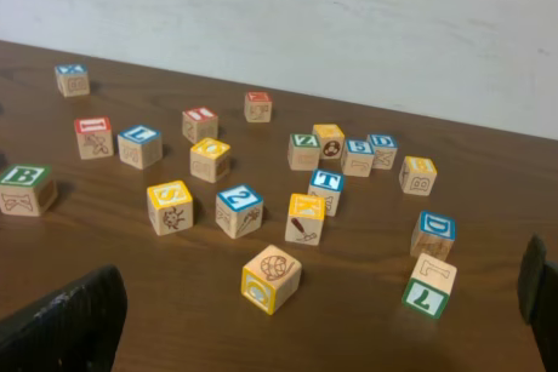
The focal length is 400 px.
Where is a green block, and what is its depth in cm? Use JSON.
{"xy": [425, 298], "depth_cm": 29.3}
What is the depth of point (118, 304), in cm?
8.9
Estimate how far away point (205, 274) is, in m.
0.298
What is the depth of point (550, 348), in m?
0.086
